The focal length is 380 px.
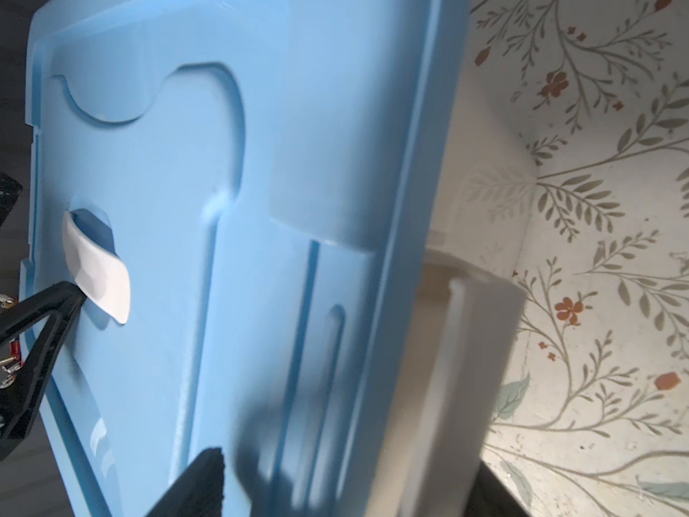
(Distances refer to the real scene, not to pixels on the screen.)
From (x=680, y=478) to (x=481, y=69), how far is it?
0.220 meters

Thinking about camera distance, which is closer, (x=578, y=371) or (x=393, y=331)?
(x=393, y=331)

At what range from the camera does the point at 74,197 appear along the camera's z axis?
0.192 meters

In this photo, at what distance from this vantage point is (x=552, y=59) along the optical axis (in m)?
0.204

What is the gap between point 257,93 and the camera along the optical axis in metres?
0.086

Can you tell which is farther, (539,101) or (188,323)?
(539,101)

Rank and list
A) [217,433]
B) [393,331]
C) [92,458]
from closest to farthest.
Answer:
[393,331] → [217,433] → [92,458]

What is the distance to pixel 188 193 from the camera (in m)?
0.107

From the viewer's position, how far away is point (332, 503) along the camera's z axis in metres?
0.075

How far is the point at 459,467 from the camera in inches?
3.11

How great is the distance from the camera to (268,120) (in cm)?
8.4

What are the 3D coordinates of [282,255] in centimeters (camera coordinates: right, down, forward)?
(-1.4, -0.1, 8.1)

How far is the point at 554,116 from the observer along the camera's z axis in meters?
0.204

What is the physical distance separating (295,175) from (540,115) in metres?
0.189

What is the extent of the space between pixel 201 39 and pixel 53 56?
7.79 inches

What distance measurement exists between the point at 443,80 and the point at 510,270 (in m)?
0.166

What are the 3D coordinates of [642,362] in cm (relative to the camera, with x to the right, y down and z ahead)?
(14.1, 4.6, 18.1)
